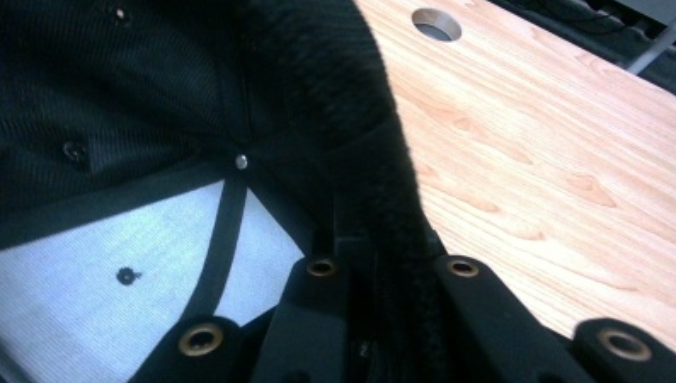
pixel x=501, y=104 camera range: 30.7 cm
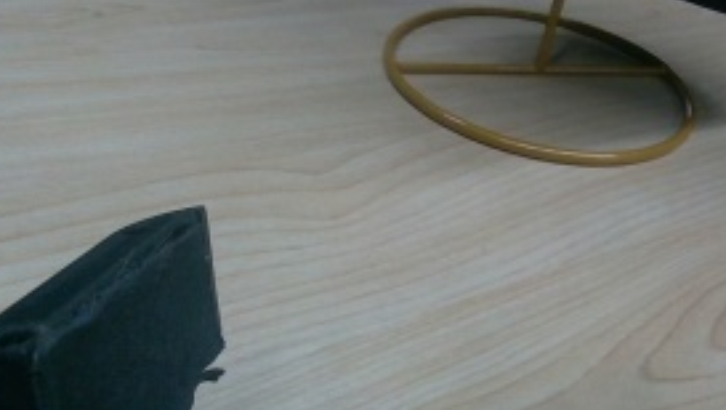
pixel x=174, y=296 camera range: 8.3 cm
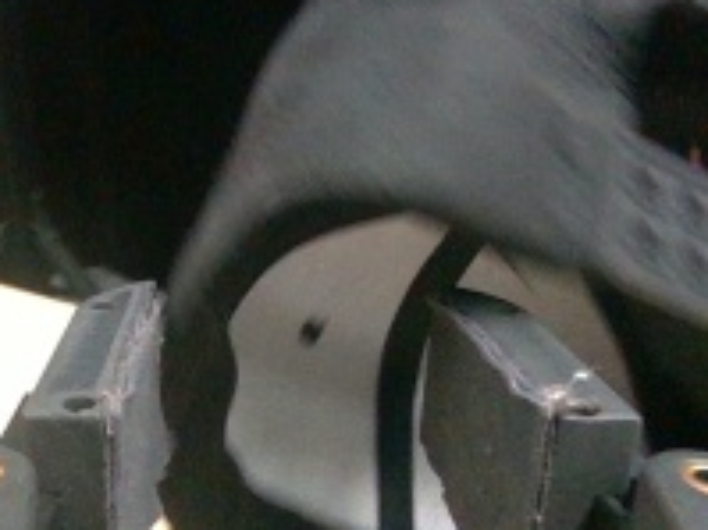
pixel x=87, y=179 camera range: 162.3 cm
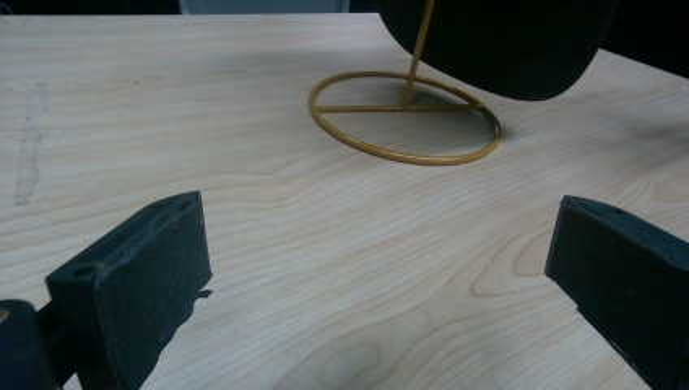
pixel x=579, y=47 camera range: 21.2 cm
